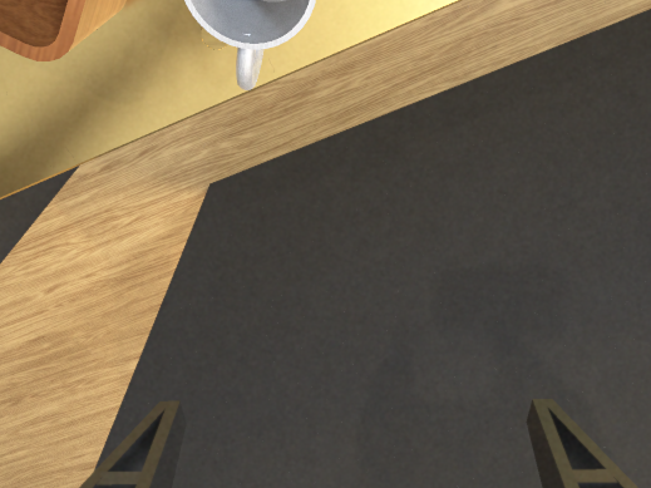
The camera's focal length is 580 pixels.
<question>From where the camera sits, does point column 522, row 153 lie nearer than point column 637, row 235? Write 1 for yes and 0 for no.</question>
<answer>0</answer>
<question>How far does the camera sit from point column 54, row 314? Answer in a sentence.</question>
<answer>From the lens, point column 54, row 314 is about 1.399 meters away.</answer>
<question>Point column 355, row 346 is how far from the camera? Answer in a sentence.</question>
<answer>From the viewpoint of this photo, point column 355, row 346 is 0.631 meters away.</answer>
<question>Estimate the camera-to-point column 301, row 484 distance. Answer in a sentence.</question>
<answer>The camera is separated from point column 301, row 484 by 0.528 meters.</answer>
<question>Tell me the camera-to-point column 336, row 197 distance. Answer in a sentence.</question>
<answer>From the viewpoint of this photo, point column 336, row 197 is 0.901 meters away.</answer>
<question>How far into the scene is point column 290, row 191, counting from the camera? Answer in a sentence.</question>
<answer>The estimated depth of point column 290, row 191 from the camera is 0.987 meters.</answer>
